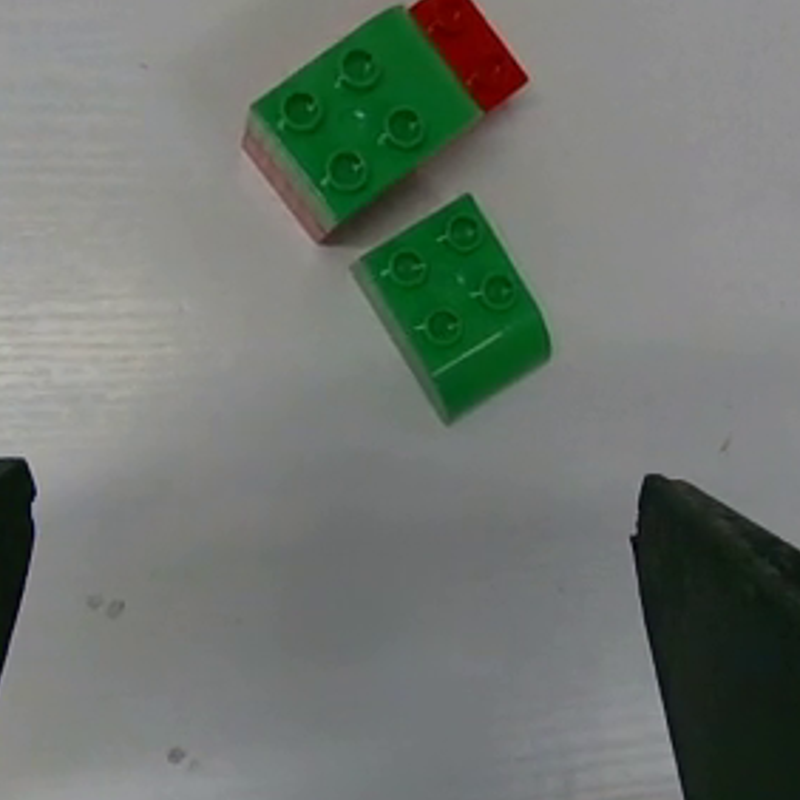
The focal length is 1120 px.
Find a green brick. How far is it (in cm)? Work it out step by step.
Location: (381, 103)
Edge pixels: (287, 172), (441, 56)
Apparent size = √((441 - 287)² + (172 - 56)²) = 193 px
Real size ≈ 4.5 cm
Depth = focal length · real size / apparent size = 1120 · 4.5 / 193 = 26.1 cm
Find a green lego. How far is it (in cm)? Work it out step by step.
Location: (463, 319)
Edge pixels: (408, 227), (503, 386)
Apparent size = √((503 - 408)² + (386 - 227)²) = 185 px
Real size ≈ 4.4 cm
Depth = focal length · real size / apparent size = 1120 · 4.4 / 185 = 26.6 cm
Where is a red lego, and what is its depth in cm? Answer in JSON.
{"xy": [463, 35], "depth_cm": 26.7}
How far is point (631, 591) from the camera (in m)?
0.291
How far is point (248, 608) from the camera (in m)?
0.273
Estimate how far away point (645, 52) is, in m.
0.295
